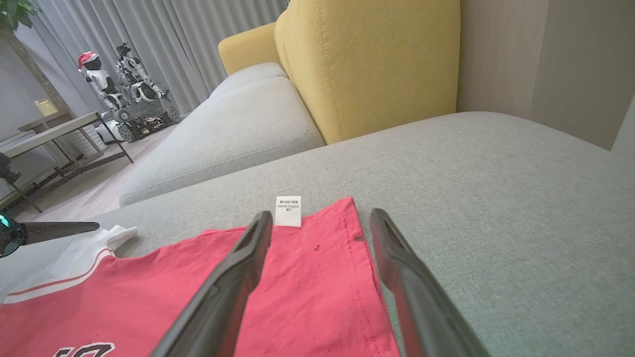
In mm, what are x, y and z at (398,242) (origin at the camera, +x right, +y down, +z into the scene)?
(29, 16, 88)

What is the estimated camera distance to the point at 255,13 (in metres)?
2.983

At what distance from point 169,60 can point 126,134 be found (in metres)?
1.120

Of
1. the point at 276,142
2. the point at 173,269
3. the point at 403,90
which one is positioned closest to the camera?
the point at 173,269

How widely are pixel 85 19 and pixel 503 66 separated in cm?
423.9

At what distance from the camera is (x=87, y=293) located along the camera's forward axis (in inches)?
9.54

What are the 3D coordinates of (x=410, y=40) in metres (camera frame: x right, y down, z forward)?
(0.177, -0.302, 0.462)

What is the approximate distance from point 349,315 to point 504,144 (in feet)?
0.937

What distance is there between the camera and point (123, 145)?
281.2 cm

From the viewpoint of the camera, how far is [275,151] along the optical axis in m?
0.599

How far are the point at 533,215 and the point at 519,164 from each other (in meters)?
0.084

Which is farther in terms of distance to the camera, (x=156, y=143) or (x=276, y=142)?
(x=156, y=143)

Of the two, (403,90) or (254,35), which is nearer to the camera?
(403,90)

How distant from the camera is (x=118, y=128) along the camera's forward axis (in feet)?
9.102

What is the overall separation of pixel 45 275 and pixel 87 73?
147.54 inches

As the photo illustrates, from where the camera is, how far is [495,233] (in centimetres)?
19.5

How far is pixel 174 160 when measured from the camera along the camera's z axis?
2.078ft

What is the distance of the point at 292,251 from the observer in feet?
0.719

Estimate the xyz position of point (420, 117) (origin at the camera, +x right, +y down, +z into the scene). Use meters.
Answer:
(0.233, -0.184, 0.555)

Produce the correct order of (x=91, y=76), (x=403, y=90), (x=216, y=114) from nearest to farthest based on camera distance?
(x=403, y=90)
(x=216, y=114)
(x=91, y=76)

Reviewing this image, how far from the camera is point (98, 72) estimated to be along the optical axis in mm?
2788

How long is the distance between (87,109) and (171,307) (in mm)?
4247

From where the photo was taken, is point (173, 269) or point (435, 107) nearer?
point (173, 269)
